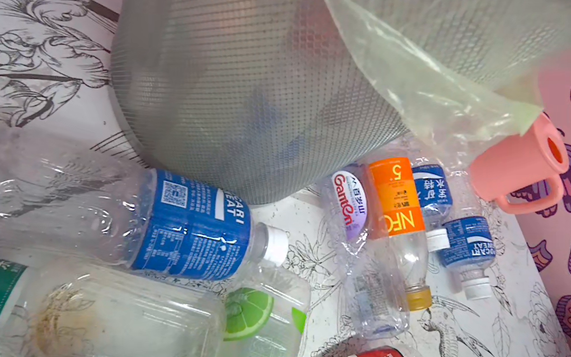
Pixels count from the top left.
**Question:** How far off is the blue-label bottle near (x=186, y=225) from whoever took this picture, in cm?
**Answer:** Around 24.9 centimetres

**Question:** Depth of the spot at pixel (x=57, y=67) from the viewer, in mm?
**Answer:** Around 306 millimetres

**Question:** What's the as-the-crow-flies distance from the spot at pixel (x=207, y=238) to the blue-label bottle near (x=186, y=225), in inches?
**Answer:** Around 0.6 inches

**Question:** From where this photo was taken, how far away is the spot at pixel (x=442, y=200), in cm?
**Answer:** Around 42.7 centimetres

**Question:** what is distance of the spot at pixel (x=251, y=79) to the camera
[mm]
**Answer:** Around 200 millimetres

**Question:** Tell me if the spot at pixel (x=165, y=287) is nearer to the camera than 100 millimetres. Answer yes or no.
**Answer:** No

